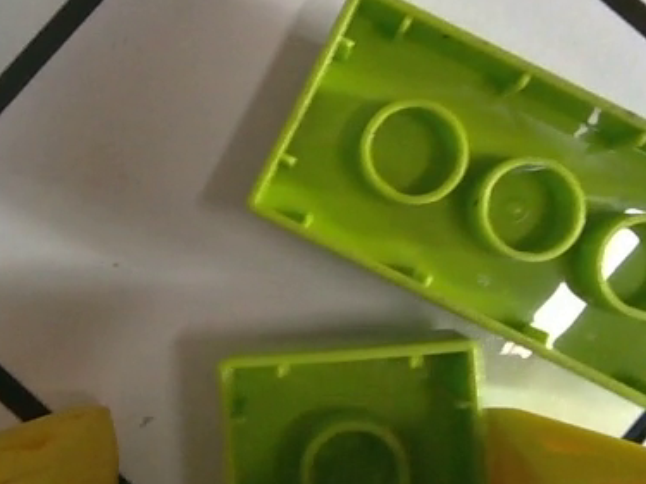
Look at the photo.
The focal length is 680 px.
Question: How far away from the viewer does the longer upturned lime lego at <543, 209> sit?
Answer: roughly 9 cm

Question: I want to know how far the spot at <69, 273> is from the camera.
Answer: roughly 9 cm

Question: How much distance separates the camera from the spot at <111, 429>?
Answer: roughly 9 cm

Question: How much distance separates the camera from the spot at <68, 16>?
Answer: roughly 9 cm

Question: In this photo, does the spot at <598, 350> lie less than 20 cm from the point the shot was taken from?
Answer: yep

